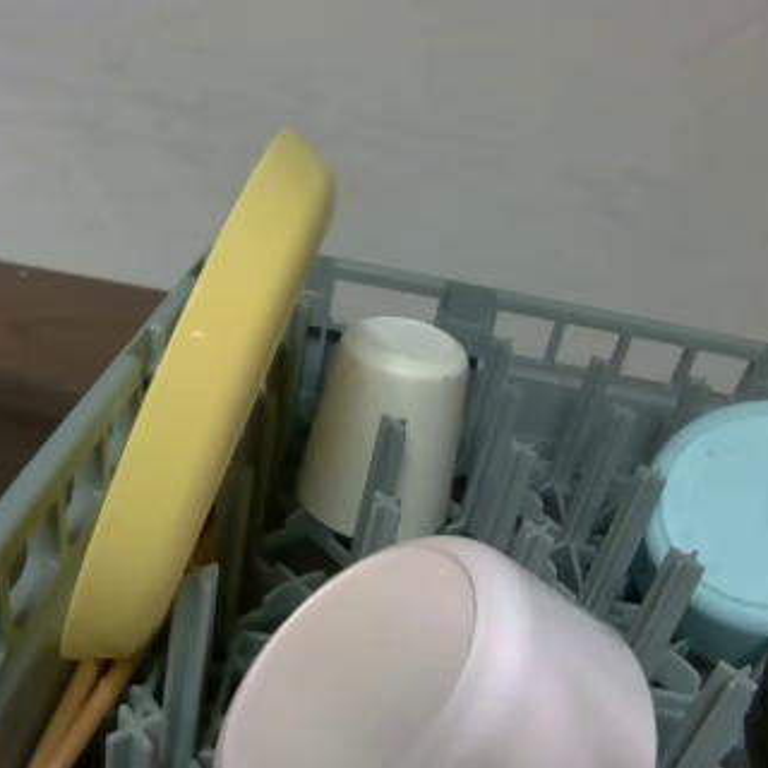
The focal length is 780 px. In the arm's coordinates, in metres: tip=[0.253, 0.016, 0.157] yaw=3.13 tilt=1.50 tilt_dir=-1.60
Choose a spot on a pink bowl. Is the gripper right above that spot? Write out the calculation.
Pink bowl: pixel (435, 699)
Where the gripper would land: below the picture
Error right in the picture: about 0.026 m
Error up in the picture: about 0.053 m
Picture right, in the arm's axes = (cos(yaw), sin(yaw)) = (cos(3.13), sin(3.13)) = (-1.000, 0.012)
Picture up, in the arm's axes = (-sin(yaw), cos(yaw)) = (-0.012, -1.000)
Move = error right * picture right + error up * picture up = 0.026 * (-1.000, 0.012) + 0.053 * (-0.012, -1.000) = (-0.027, -0.053) m
Goal = tip + move = (0.253, 0.016) + (-0.027, -0.053) = (0.226, -0.037) m
Distance to move = sqrt((-0.027)^2 + (-0.053)^2) = 0.059 m
Lined up (within 0.02 m)? 0.059 >= 0.02, so no
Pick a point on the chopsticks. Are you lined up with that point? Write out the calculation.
Chopsticks: pixel (68, 723)
Where the gripper would land: below the picture
Error right in the picture: about -0.071 m
Error up in the picture: about 0.102 m
Picture right, in the arm's axes = (cos(yaw), sin(yaw)) = (cos(3.13), sin(3.13)) = (-1.000, 0.012)
Picture up, in the arm's axes = (-sin(yaw), cos(yaw)) = (-0.012, -1.000)
Move = error right * picture right + error up * picture up = -0.071 * (-1.000, 0.012) + 0.102 * (-0.012, -1.000) = (0.070, -0.103) m
Goal = tip + move = (0.253, 0.016) + (0.070, -0.103) = (0.323, -0.087) m
Distance to move = sqrt(0.070^2 + (-0.103)^2) = 0.125 m
Lined up (within 0.02 m)? 0.125 >= 0.02, so no
